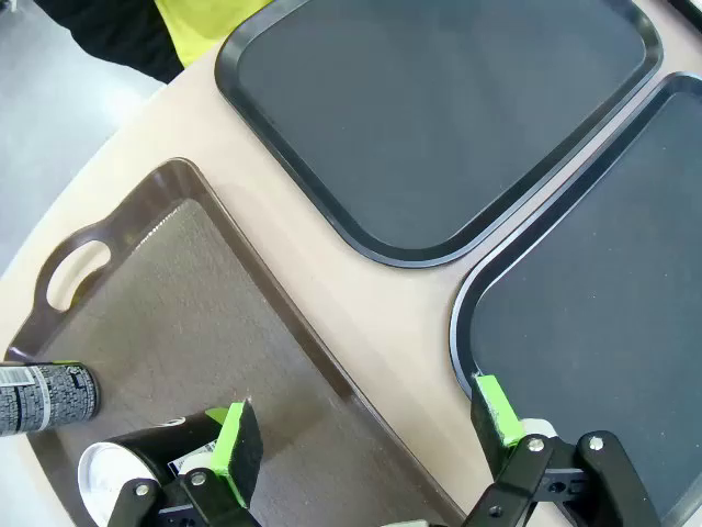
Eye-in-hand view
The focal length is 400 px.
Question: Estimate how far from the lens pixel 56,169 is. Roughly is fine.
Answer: 45 in.

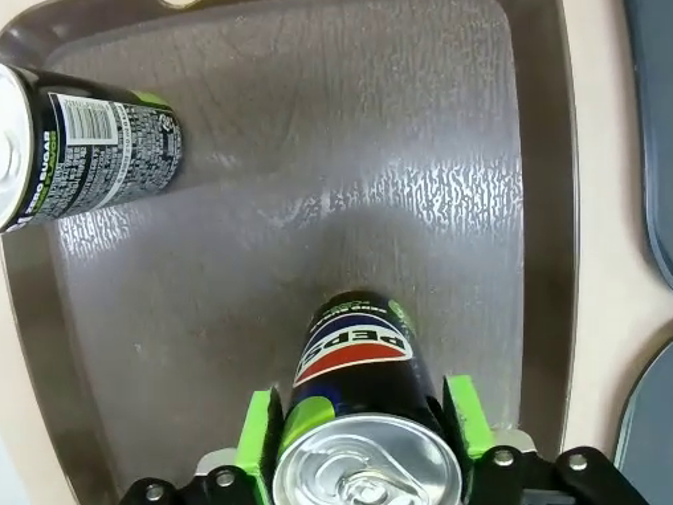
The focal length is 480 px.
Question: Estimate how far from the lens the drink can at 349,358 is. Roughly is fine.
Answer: 6 in.

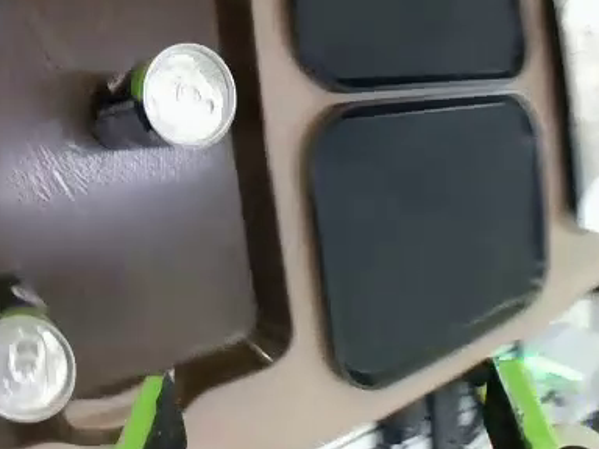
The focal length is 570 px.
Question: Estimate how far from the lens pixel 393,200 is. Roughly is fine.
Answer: 20 in.

